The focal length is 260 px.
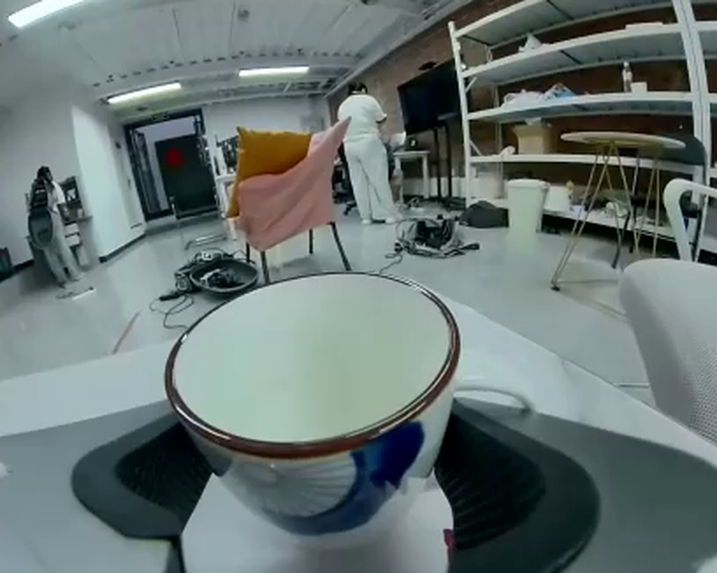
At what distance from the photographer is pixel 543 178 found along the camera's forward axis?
2.18 metres

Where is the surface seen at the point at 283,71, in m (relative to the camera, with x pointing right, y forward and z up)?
(-1.152, 3.539, 3.621)

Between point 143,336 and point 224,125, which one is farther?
point 224,125

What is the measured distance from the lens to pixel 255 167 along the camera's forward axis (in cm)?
107.5

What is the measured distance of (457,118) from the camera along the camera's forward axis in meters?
2.61

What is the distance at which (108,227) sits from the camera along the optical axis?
288.7 centimetres

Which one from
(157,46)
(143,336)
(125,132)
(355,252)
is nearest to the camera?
(143,336)

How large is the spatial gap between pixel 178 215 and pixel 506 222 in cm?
330.2

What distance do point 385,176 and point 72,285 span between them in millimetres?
3459

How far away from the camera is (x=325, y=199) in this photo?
1353 millimetres

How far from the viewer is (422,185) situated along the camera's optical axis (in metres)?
3.77

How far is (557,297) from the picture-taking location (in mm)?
1043

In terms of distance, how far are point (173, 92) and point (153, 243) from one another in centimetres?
282.4

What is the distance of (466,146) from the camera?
7.736 feet

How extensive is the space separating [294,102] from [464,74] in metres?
4.30

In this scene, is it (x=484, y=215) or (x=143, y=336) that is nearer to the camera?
(x=143, y=336)

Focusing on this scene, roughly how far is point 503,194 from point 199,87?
515.8 cm

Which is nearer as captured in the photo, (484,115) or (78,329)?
(78,329)

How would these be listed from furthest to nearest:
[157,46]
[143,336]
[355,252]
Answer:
[157,46]
[355,252]
[143,336]

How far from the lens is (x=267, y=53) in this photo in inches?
131.95

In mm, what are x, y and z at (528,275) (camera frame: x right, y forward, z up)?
(872, 1279, 48)

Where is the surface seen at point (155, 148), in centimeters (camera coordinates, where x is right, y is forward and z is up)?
(-436.4, 432.8, 300.6)

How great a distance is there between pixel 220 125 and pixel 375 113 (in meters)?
4.21
